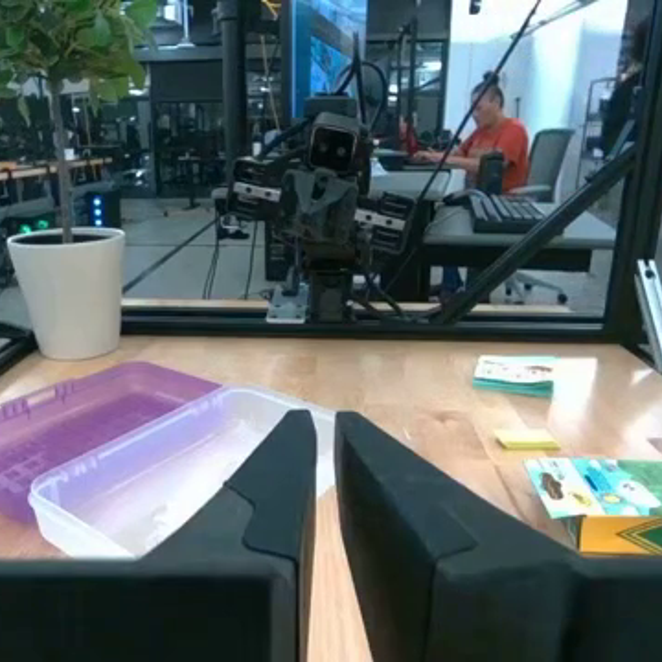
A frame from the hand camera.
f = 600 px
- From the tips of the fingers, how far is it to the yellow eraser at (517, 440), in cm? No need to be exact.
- 44 centimetres
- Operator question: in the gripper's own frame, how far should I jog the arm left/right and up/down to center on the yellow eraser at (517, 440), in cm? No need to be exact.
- right by 20 centimetres and down by 20 centimetres
